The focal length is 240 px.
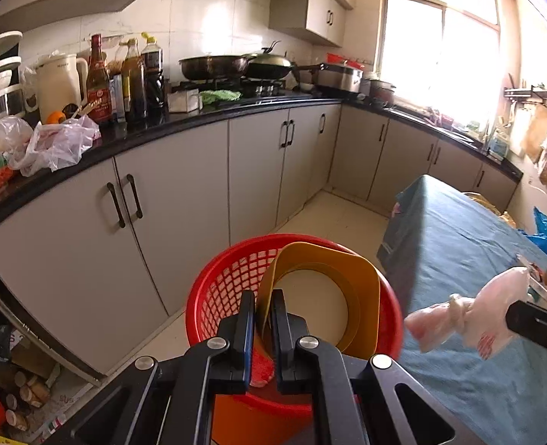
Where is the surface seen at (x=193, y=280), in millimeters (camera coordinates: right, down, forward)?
(-324, 232, 887)

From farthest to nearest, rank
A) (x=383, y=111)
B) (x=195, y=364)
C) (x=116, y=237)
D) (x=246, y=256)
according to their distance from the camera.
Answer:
1. (x=383, y=111)
2. (x=116, y=237)
3. (x=246, y=256)
4. (x=195, y=364)

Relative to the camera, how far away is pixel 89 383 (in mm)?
521

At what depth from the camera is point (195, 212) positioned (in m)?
0.754

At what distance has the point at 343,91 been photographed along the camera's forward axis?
4.764ft

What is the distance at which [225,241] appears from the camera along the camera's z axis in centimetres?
98.1

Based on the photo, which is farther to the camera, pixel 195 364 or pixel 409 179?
pixel 409 179

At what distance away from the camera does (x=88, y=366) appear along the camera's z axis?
51.3 cm

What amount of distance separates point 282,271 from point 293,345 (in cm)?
5.7

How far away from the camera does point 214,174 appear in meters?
0.752

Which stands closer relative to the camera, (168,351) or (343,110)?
(168,351)

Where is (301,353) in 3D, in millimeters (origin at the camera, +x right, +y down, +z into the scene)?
(10, 44, 71)

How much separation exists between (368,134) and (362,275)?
1650 millimetres

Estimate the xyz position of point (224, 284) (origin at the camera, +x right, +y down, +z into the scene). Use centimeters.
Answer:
(-5.5, 7.0, 25.5)

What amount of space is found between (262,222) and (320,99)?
0.770m

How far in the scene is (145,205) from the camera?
1.853ft

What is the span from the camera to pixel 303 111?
42.49 inches

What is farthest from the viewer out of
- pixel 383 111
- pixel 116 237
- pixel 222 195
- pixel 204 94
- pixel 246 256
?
pixel 383 111

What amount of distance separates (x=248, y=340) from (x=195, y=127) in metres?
0.644

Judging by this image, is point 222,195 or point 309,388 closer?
point 309,388

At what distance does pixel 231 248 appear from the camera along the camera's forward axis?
0.257 metres

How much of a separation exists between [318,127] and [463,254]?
1.181m

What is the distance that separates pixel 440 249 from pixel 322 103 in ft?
3.876
